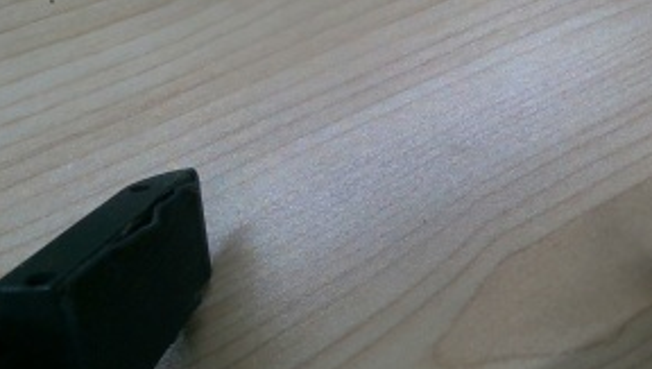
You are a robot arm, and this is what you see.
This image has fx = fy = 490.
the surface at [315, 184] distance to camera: 11 centimetres
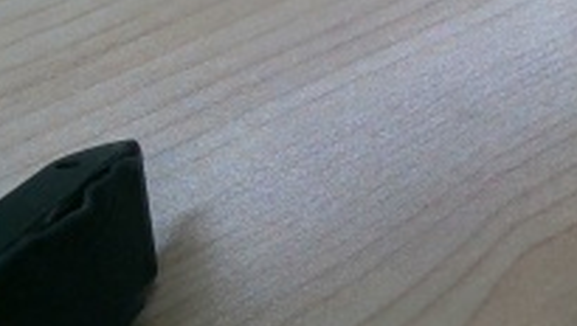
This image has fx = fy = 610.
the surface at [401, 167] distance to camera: 10 centimetres
